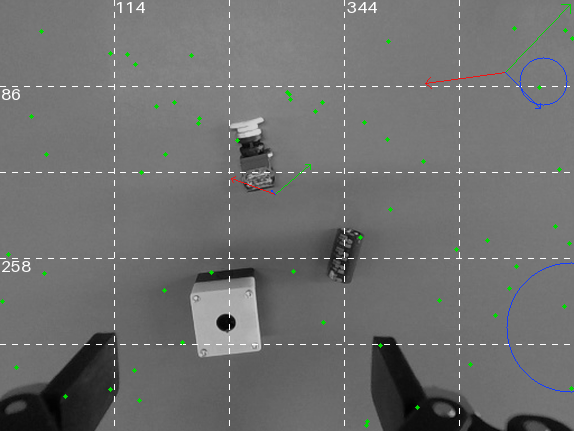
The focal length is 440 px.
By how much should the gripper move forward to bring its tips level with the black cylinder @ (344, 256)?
Around 0.347 m forward.
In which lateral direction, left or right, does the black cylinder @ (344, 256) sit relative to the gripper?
That's right.
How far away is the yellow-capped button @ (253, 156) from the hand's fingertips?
Roughly 0.338 m.
